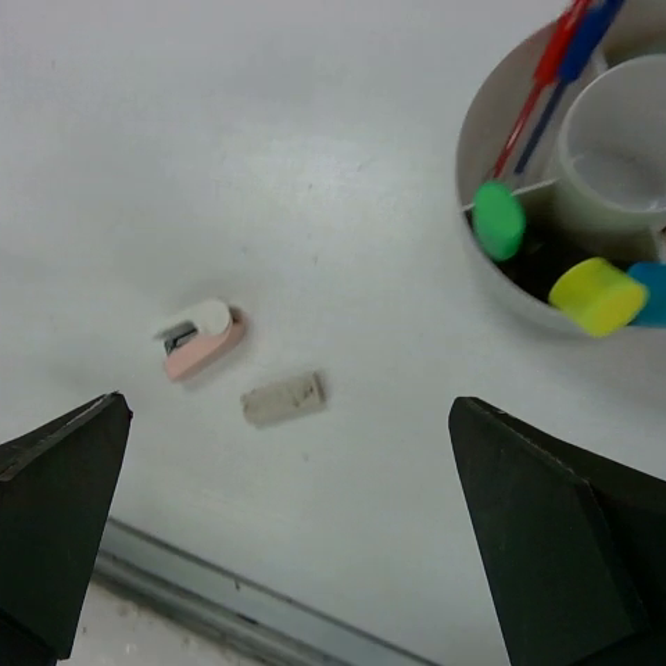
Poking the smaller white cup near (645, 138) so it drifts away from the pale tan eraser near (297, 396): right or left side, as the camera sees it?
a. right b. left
b
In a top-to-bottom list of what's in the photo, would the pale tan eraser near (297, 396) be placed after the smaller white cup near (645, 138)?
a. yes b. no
a
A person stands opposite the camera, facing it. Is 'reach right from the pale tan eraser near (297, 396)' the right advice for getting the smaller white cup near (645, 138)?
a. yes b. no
b
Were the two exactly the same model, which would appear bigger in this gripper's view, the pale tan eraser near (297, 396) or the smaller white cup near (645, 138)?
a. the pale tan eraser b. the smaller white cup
b
